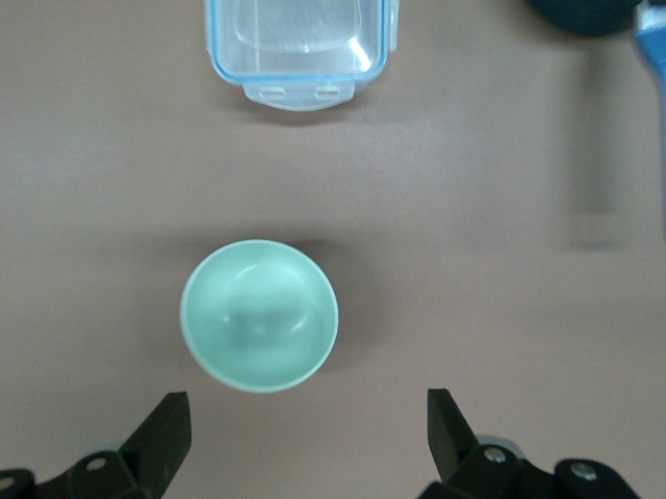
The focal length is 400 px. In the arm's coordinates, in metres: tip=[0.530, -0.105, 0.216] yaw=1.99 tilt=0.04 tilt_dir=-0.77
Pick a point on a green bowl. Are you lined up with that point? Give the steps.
Green bowl: at (257, 304)
Where the gripper would land: (330, 289)
Offset right in the image ~ -0.072 m
Offset up in the image ~ -0.021 m
Image right, in the arm's axes = (cos(yaw), sin(yaw)) = (cos(1.99), sin(1.99)) = (-0.407, 0.913)
Image up, in the arm's axes = (-sin(yaw), cos(yaw)) = (-0.913, -0.407)
Move = offset right * image right + offset up * image up = -0.072 * (-0.407, 0.913) + (-0.021) * (-0.913, -0.407) = (0.048, -0.057) m
Target = tip + move = (0.530, -0.105) + (0.048, -0.057) = (0.578, -0.162) m
Distance to move = sqrt(0.048**2 + (-0.057)**2) = 0.075 m
Lined up (within 0.02 m)? 0.075 >= 0.02, so no
